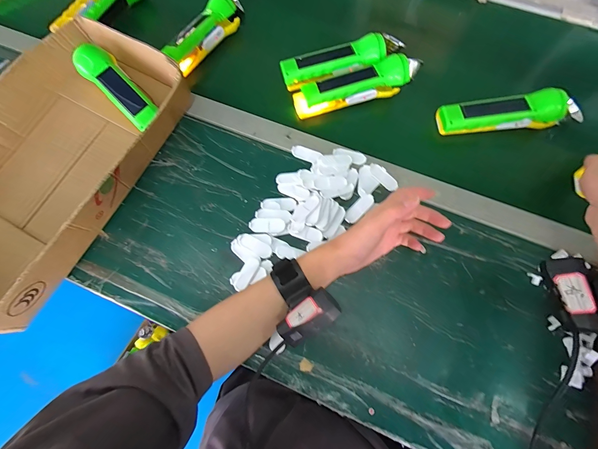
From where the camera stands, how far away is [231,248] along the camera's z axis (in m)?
0.408

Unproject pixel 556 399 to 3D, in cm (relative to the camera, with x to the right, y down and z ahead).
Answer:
(30.9, 21.0, 34.8)

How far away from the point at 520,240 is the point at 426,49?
517 mm

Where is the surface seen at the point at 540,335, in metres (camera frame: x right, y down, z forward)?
(0.304, 0.139, 0.365)

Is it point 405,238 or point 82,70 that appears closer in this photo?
point 405,238

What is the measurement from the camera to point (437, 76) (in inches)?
28.02

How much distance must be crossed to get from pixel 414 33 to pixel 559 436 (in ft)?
2.524

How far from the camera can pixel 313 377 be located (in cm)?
36.0

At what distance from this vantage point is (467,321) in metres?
0.377

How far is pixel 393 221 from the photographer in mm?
308

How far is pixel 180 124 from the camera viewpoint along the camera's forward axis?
0.467m

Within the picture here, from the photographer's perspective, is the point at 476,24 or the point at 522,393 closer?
the point at 522,393

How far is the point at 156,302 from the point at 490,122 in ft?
1.773

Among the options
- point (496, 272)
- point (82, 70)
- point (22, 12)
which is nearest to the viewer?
point (496, 272)

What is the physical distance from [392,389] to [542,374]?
0.184 m

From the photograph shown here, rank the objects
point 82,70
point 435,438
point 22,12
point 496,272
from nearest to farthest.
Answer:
point 435,438 < point 496,272 < point 82,70 < point 22,12

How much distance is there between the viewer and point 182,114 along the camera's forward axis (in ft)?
1.531

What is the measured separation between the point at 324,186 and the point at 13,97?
1.536ft

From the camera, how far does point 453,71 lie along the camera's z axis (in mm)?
713

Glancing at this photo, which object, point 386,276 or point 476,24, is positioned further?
point 476,24

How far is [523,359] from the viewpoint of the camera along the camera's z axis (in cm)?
35.9

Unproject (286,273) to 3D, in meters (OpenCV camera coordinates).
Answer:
(-0.014, 0.057, 0.338)

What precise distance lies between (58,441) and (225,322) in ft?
0.512
